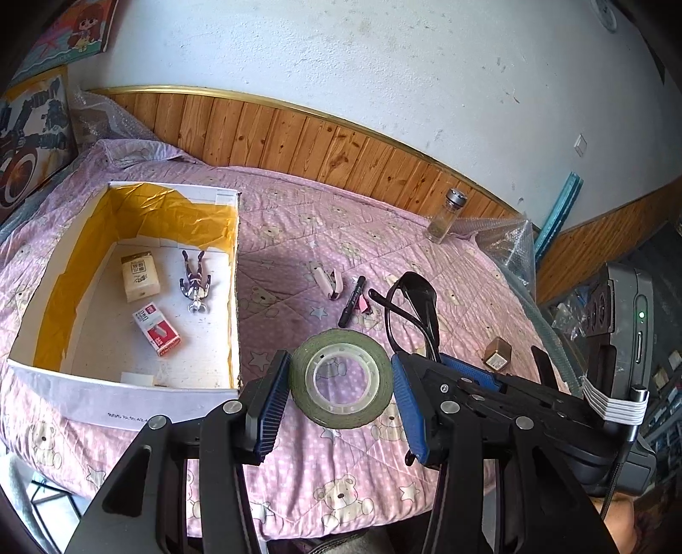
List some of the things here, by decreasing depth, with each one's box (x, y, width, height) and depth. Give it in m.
- glass jar: [425, 188, 42, 56]; 0.787 m
- black marker pen: [338, 275, 28, 53]; 0.403 m
- toy action figure: [180, 250, 31, 62]; 0.324 m
- small beige box: [121, 251, 39, 52]; 0.282 m
- red and white box: [133, 302, 48, 54]; 0.257 m

